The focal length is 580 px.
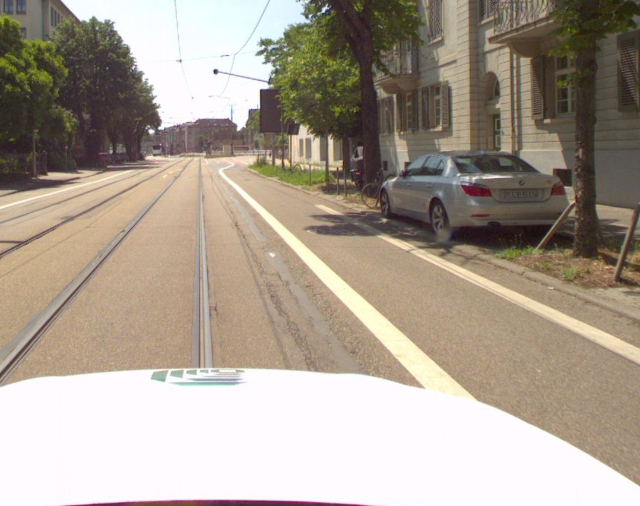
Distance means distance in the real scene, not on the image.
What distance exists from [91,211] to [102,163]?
4659cm

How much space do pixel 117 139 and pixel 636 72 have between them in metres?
68.0

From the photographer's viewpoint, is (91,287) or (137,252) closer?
(91,287)

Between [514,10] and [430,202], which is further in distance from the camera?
[514,10]

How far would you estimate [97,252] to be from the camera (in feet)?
27.7

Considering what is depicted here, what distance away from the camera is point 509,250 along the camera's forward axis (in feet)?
29.9

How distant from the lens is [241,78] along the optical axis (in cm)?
3357

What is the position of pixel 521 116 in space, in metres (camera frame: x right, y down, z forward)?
(5.54, -3.95, 17.76)

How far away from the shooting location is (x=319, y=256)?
8755 mm

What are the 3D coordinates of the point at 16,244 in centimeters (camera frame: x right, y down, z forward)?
(-514, -5, 904)

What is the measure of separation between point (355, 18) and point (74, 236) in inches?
359

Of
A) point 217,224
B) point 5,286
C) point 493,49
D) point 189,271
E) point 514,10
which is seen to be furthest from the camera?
point 493,49

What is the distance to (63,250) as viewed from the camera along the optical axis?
865 cm

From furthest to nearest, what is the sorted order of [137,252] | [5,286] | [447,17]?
[447,17] → [137,252] → [5,286]

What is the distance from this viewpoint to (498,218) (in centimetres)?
975

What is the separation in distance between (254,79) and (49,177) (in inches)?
610

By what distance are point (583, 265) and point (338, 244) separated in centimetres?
349

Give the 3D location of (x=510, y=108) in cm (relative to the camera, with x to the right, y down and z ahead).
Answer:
(543, -432, 1829)

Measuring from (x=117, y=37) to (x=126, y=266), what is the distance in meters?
55.1

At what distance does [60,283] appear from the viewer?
21.0ft

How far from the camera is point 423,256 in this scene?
29.9 feet

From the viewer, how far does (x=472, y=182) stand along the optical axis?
9758 mm
